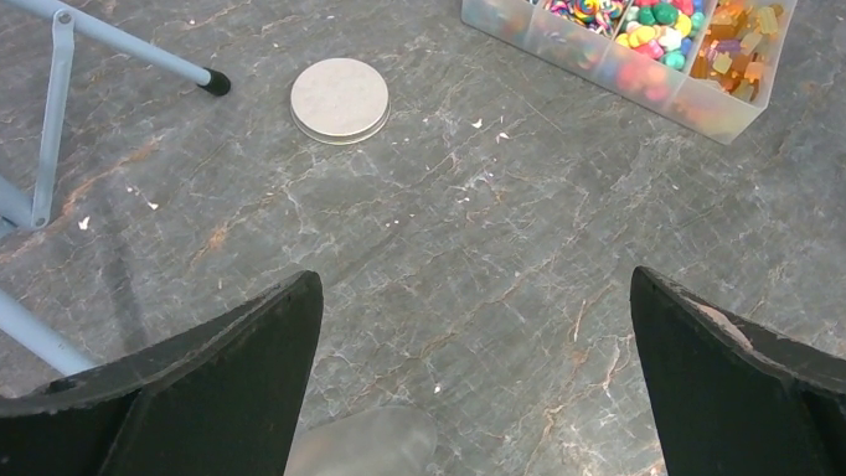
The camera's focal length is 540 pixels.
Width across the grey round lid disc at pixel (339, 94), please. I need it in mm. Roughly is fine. 81
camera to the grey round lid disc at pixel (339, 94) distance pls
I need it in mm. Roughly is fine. 459
